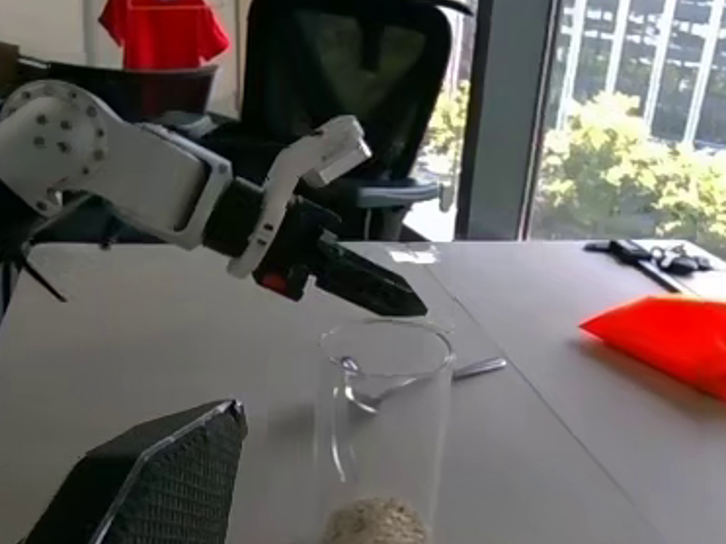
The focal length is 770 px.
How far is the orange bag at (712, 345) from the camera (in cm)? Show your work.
True size ≈ 7.5 cm
Opposite edges: (702, 388), (724, 303)
Size in the image = √((724 - 702)² + (388 - 303)²) = 88 px
Distance = focal length · true size / size in the image = 770 · 7.5 / 88 = 65.6 cm
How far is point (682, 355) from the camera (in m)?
0.631
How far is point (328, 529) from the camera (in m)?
0.393
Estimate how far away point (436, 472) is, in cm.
39.0
